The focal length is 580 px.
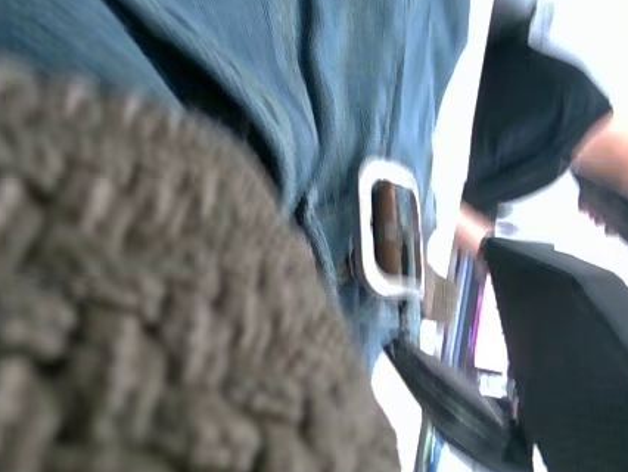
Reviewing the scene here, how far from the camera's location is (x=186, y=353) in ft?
0.249

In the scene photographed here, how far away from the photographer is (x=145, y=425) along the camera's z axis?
0.227ft

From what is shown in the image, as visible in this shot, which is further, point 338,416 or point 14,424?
point 338,416

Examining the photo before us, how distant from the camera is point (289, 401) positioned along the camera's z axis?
83 millimetres

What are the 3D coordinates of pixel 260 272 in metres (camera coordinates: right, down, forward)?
(-0.009, 0.006, 0.094)

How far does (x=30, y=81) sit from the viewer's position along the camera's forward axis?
0.079m

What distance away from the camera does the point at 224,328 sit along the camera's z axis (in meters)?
0.082

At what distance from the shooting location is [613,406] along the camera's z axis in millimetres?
87

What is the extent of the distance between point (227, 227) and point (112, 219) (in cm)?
2.2

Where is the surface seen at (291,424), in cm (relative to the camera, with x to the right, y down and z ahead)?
(-0.3, 2.6, 8.0)

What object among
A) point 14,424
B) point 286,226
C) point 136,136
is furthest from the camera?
point 286,226

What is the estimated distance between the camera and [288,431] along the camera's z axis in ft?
0.258

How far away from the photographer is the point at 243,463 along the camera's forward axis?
71mm

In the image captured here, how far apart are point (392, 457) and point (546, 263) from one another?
41 mm

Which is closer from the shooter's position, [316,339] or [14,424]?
[14,424]

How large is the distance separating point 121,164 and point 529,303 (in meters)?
0.070

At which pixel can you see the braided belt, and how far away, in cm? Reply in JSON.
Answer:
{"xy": [68, 381], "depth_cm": 7.0}

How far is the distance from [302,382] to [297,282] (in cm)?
1.9
